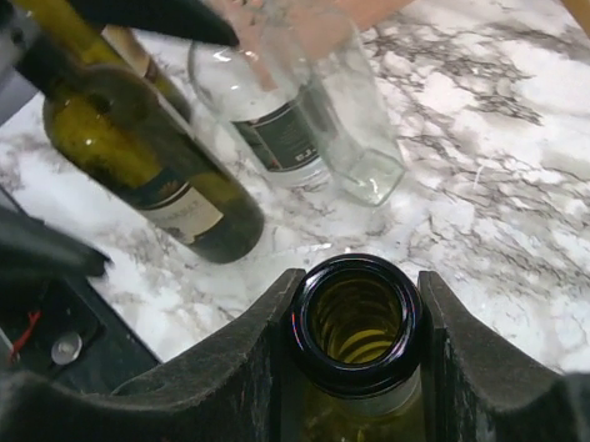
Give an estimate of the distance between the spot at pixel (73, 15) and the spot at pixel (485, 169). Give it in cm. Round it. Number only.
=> 37
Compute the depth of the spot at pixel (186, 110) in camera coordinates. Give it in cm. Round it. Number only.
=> 62
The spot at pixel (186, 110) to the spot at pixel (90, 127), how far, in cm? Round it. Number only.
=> 26
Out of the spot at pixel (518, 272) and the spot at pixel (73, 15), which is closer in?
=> spot at pixel (518, 272)
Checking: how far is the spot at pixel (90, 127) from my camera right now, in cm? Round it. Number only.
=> 36
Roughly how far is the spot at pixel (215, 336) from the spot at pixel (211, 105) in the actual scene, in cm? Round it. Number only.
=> 36
